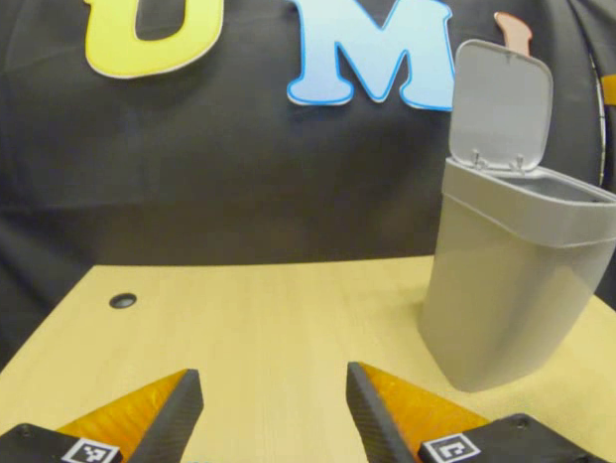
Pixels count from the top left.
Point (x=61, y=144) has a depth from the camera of 466 millimetres.
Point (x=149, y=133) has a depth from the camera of 485 millimetres.
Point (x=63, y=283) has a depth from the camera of 603 millimetres.
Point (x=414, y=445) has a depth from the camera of 71 millimetres.
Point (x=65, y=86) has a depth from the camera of 416 millimetres.
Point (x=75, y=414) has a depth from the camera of 244 millimetres.
